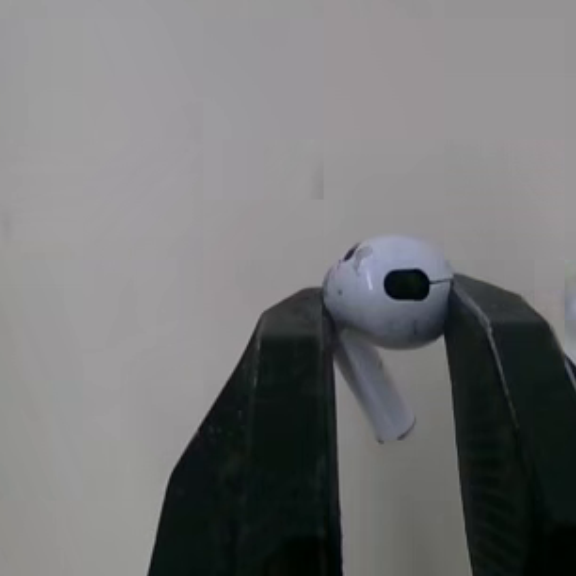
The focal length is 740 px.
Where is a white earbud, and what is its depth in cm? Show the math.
Pixel: (388, 287)
Opposite edges: (363, 407), (397, 235)
Apparent span = sqrt((397 - 363)^2 + (407 - 235)^2) = 175 px
Physical span: about 2.4 cm
Depth = focal length * physical span / apparent span = 740 * 2.4 / 175 = 10.1 cm
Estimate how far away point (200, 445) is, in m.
0.069
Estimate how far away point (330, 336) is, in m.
0.085
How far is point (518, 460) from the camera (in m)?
0.065
